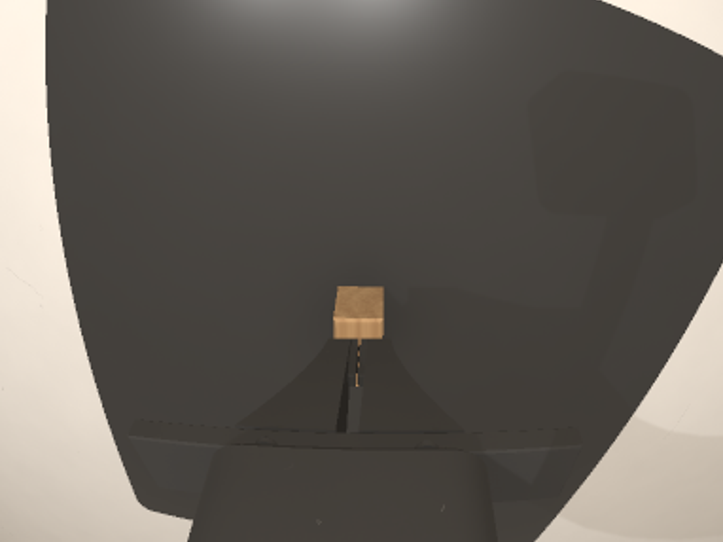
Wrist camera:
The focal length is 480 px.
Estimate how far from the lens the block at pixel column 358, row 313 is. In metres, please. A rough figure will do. Its depth is about 0.21 metres.
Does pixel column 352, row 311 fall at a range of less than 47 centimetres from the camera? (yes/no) yes
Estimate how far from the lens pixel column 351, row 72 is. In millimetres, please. The camera is 175 millimetres from pixel column 351, row 72.
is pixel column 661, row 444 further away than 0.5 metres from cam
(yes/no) no
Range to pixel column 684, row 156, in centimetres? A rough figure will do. It's 18 centimetres away.
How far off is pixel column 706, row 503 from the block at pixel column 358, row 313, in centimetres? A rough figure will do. Approximately 41 centimetres.
